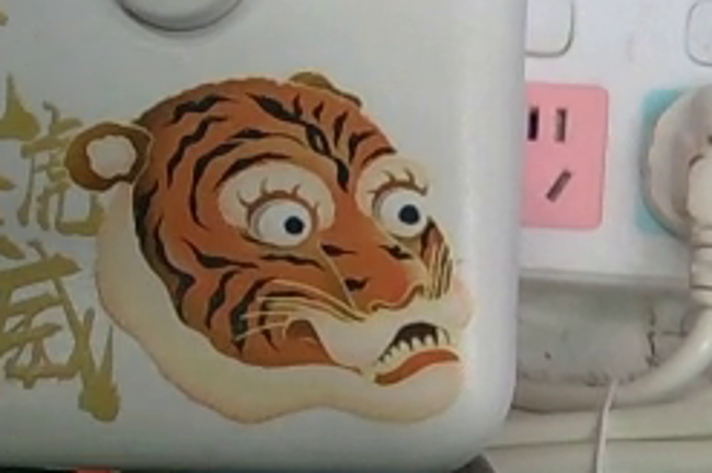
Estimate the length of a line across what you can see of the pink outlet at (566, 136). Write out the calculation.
Actual size ≈ 3.3 cm
Edge pixels: (561, 229), (569, 85)
Size in pixels = √((569 - 561)² + (229 - 85)²) = 144 px
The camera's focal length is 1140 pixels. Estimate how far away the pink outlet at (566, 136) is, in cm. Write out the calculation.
Depth = focal length · actual size / size in pixels = 1140 · 3.3 / 144 = 26.1 cm
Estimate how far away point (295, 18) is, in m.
0.091
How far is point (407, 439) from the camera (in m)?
0.094
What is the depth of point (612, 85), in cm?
25.8
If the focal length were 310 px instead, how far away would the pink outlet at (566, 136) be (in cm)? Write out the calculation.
Depth = focal length · actual size / size in pixels = 310 · 3.3 / 144 = 7.1 cm
